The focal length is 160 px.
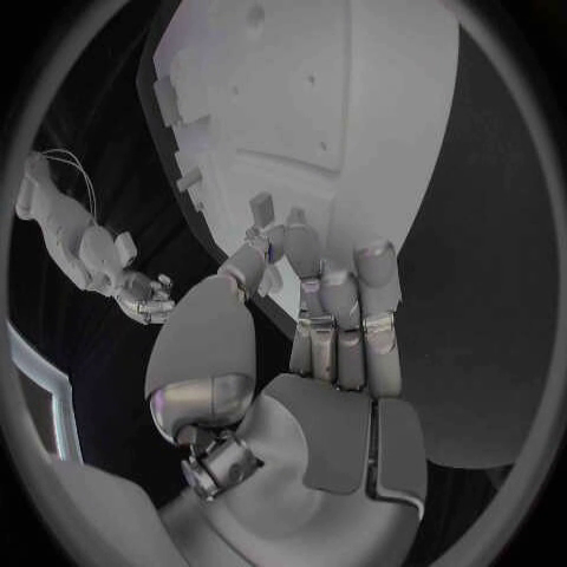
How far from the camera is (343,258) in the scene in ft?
0.42

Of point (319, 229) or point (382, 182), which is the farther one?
point (319, 229)

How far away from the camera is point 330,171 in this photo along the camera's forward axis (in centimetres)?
9.4

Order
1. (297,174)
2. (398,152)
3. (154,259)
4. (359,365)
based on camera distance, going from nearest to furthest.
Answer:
1. (398,152)
2. (359,365)
3. (297,174)
4. (154,259)

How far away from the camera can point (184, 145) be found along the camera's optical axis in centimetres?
20.0

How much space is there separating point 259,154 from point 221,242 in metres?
0.24

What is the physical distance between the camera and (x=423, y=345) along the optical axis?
0.375 feet

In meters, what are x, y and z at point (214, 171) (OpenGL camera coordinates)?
(-0.095, 0.118, -0.179)

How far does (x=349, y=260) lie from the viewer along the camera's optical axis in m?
0.13

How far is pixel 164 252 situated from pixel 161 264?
105 mm

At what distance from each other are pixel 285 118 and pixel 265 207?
6.2 cm

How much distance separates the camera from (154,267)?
1.11 metres

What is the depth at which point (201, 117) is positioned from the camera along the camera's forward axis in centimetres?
12.1

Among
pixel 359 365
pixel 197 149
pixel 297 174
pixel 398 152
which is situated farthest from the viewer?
pixel 197 149

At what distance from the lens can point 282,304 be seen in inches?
11.19

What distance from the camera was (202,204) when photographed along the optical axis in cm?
25.7

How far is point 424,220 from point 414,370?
14.4 cm

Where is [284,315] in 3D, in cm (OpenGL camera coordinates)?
(-0.6, -5.5, -33.8)

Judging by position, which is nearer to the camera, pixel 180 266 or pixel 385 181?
pixel 385 181

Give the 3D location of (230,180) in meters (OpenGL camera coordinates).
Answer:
(-0.065, 0.098, -0.167)

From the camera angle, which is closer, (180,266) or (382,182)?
(382,182)

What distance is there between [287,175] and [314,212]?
34 millimetres

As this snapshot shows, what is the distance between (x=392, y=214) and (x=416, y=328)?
0.297 ft
